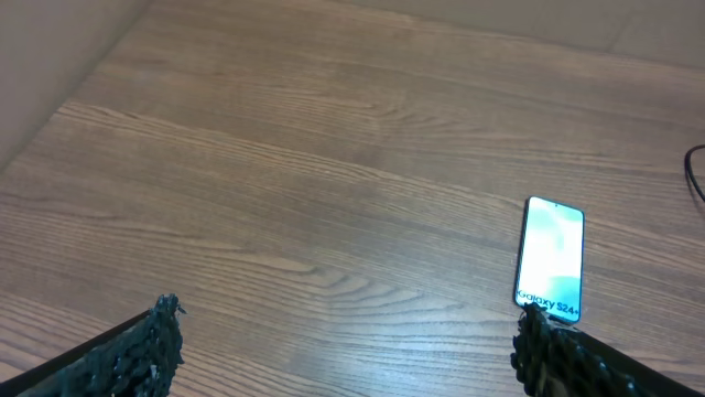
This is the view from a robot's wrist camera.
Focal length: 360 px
[request] What's the depth of the phone at (549, 274) in this frame (centimeters)? Digits only.
[reply] 44.2
[request] How far do I shift left or right to line up with the phone at (549, 274) (centimeters)?
[reply] right: 24.3
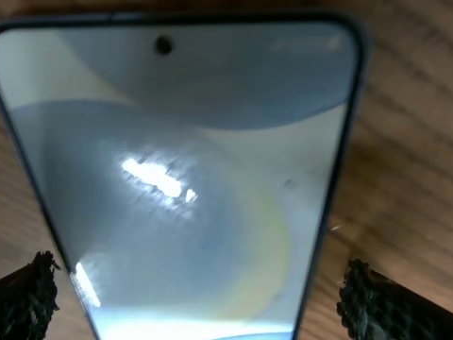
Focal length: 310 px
[request] What's the depth of the phone at (177, 113) in this frame (centimeters)? Digits only.
[reply] 6.7
[request] How far do I shift left or right to line up with the phone at (177, 113) (centimeters)?
[reply] left: 0.4
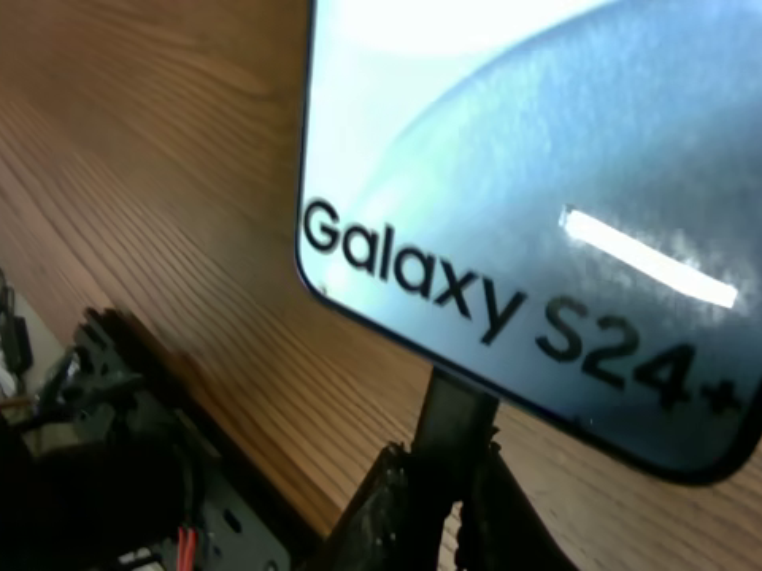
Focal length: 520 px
[request] What's the depth of the phone at (597, 167) in this frame (centimeters)? Digits only.
[reply] 6.1
[request] How far do I shift left or right to line up with the phone at (597, 167) (centimeters)?
[reply] right: 1.7
